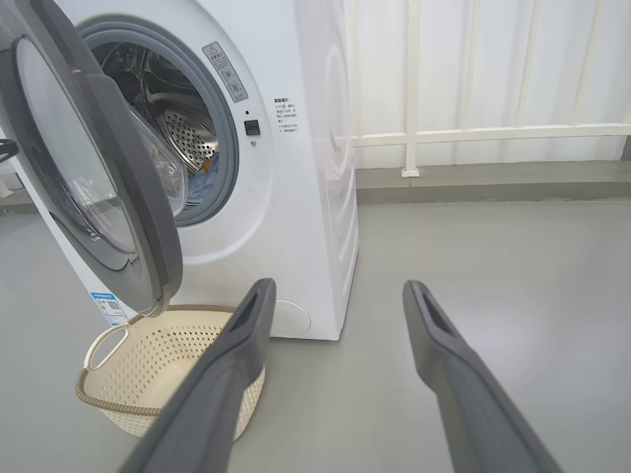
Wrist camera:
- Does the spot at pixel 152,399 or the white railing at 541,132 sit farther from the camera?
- the white railing at 541,132
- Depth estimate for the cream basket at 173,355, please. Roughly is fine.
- 26 in
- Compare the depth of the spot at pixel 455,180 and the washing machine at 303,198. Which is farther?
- the spot at pixel 455,180
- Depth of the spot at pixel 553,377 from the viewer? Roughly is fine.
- 21 in
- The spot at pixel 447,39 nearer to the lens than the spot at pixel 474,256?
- no
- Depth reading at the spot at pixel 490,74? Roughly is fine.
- 41 in
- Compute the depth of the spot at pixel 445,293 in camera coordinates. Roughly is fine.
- 29 in
